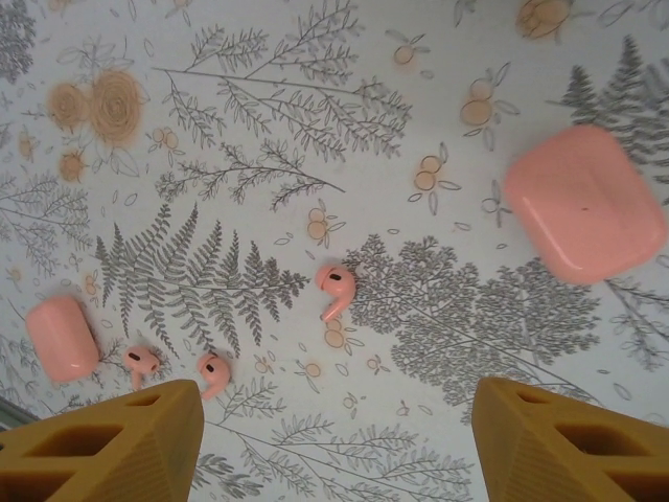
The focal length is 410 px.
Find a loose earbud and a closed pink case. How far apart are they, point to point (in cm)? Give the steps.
Loose earbud: pixel (337, 289), depth ≈ 20.4 cm
Closed pink case: pixel (585, 202), depth ≈ 15.5 cm
Gap in the image plane ≈ 10.1 cm
Depth gap = 20.4 − 15.5 = 4.9 cm
Total distance = √(gap in the image plane² + depth gap²) = √(10.1² + 4.9²) = 11.2 cm
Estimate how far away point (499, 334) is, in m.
0.194
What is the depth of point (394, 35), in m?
0.190
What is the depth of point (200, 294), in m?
0.253
